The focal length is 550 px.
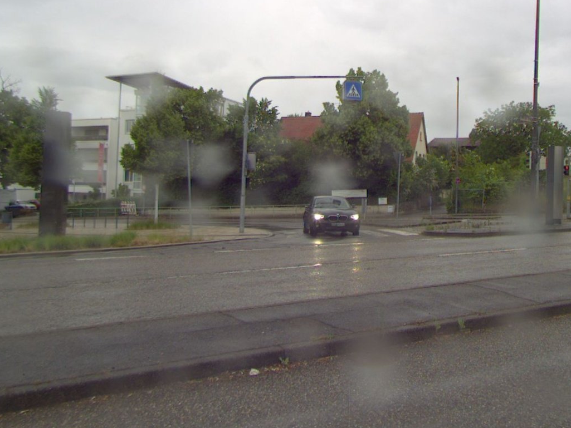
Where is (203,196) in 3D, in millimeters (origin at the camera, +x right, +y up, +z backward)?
(-7431, 1610, -50428)

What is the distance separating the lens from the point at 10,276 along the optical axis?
28.6ft

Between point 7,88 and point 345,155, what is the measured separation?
39.8 meters

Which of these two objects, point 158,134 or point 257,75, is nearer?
point 257,75

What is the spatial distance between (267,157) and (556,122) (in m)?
50.5

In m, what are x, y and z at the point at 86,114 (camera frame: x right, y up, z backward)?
(-28.47, 13.70, -79.49)

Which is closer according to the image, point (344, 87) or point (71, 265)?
point (71, 265)

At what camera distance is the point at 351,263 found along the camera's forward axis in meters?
10.0

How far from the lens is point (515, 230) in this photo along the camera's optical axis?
57.6 ft

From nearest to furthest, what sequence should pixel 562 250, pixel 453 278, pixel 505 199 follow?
pixel 453 278 < pixel 562 250 < pixel 505 199

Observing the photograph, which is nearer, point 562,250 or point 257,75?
point 562,250

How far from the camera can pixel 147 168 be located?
27332mm

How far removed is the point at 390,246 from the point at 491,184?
104 feet

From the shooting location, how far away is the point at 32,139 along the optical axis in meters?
31.2

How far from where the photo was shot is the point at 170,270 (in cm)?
929

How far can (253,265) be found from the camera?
972 cm

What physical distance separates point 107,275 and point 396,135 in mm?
36049

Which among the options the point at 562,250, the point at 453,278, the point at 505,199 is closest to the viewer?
the point at 453,278

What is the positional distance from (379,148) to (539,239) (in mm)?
28313

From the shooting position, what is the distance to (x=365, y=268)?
9.34 metres

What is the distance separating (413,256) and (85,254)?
6764mm

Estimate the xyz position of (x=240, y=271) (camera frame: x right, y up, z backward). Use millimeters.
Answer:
(-727, -916, -9229)

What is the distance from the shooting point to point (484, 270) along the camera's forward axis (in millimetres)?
9179
